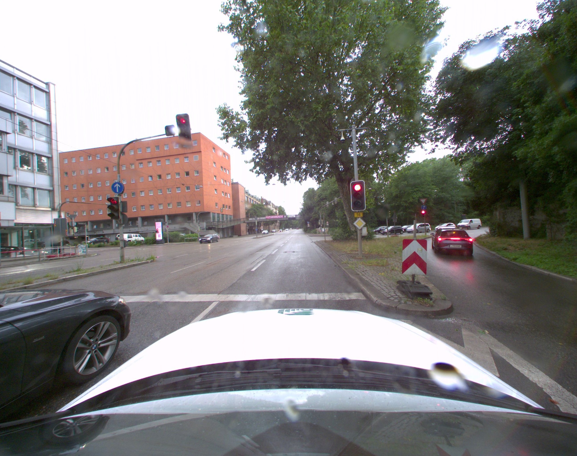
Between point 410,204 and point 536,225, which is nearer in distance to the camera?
point 536,225

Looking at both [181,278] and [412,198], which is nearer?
[181,278]

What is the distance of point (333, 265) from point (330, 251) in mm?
4009

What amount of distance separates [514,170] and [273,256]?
18.1m

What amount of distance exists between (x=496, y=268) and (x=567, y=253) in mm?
4491

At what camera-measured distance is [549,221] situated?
13.9 metres

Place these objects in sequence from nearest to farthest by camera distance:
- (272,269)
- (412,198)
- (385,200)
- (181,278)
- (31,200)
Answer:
(181,278), (272,269), (31,200), (412,198), (385,200)

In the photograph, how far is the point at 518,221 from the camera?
17676mm

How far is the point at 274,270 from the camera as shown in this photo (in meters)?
7.95

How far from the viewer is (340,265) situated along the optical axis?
26.9 feet

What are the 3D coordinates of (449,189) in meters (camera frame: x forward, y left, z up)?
(60.51, -43.89, 10.38)

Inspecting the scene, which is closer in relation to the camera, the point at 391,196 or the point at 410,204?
the point at 410,204

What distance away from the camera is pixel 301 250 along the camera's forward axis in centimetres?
1543

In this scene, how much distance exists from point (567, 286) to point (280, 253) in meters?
11.6

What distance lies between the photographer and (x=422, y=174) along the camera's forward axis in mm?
54095

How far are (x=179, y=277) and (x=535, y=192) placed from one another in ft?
83.1

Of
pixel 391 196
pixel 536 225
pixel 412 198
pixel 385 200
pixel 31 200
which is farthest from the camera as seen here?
pixel 385 200

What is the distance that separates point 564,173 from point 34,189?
3836 cm

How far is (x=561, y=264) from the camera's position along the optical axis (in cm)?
786

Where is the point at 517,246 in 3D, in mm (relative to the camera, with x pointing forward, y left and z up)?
(12811, -13351, -1165)

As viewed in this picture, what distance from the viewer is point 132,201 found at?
196 feet

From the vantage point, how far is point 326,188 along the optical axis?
59145mm

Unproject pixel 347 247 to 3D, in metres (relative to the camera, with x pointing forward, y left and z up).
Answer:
(14.36, -3.65, -1.33)
